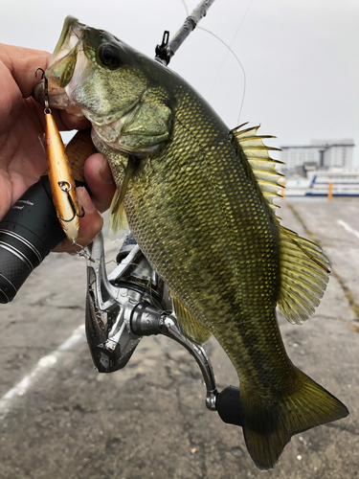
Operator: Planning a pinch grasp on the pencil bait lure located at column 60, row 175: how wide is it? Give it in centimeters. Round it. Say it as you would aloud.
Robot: one centimetre
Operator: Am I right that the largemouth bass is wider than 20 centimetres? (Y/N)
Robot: N
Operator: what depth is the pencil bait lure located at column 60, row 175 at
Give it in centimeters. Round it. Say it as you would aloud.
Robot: twenty-four centimetres
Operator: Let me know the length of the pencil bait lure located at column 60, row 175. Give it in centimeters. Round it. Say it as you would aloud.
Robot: nine centimetres
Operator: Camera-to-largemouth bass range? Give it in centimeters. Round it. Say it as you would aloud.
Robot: twenty-five centimetres
